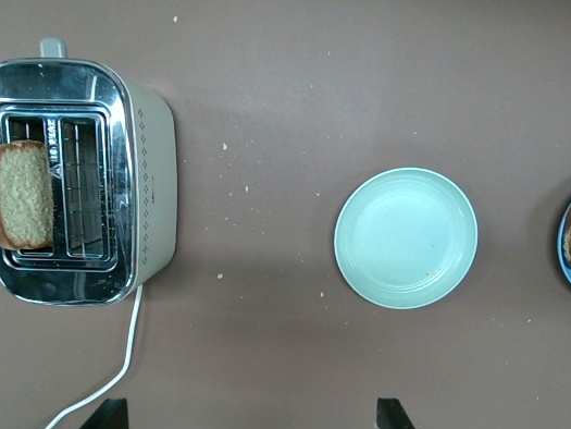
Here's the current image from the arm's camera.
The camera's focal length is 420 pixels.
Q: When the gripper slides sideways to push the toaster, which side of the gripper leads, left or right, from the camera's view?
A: left
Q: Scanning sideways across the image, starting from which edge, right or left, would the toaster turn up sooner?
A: left
